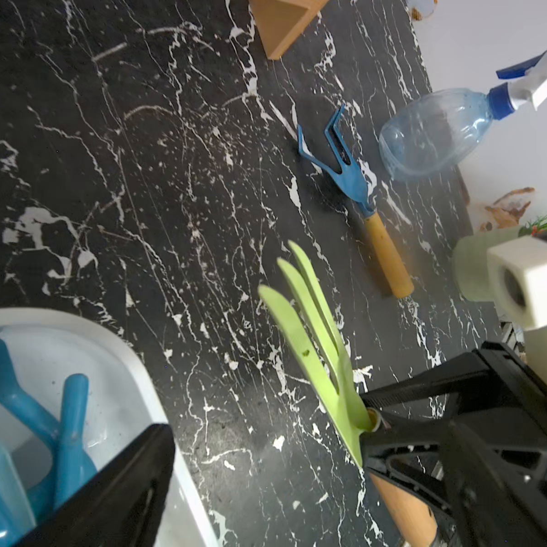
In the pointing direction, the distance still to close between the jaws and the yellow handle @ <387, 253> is 24.4 cm.
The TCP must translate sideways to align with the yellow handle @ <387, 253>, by 8.5 cm right.
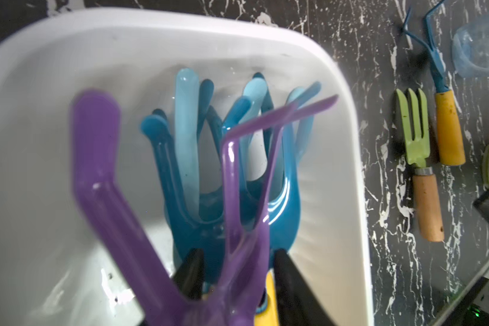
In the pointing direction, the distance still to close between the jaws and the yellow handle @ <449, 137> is 18.4 cm.
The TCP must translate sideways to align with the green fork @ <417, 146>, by 22.6 cm right.
